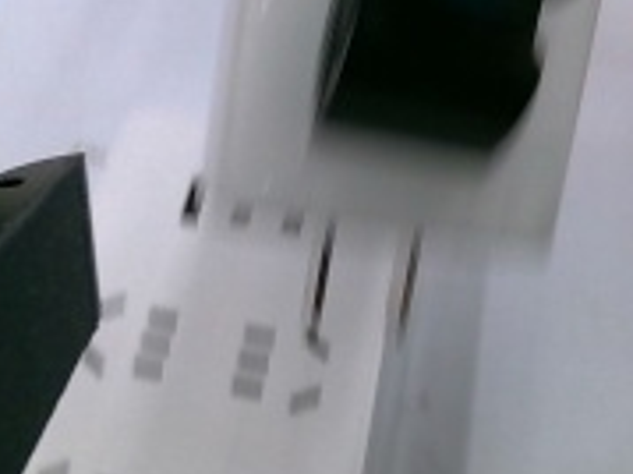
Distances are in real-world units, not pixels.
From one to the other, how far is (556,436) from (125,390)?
11.1 centimetres

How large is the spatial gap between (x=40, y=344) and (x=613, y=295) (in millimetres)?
173

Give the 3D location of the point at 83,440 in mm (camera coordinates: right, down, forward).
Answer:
(-54, 47, 181)

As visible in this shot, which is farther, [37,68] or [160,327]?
[37,68]

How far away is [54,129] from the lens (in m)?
0.26

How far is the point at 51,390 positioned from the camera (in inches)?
3.65

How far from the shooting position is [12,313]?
0.08 metres

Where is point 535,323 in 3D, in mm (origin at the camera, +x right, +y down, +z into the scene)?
(61, 24, 216)

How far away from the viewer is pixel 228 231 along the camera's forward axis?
7.97 inches

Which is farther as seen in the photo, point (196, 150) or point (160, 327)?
point (196, 150)

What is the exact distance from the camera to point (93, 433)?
7.13 inches

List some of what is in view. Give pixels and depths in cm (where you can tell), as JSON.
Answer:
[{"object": "power strip", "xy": [270, 387], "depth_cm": 18.4}, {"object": "charger", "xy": [284, 30]}]

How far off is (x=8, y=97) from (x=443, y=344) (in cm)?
16.9

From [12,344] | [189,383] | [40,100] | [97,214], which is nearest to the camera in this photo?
[12,344]

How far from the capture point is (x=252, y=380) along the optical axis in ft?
0.61

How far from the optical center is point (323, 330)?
189 millimetres

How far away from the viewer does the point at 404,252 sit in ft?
0.65

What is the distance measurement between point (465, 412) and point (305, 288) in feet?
0.18
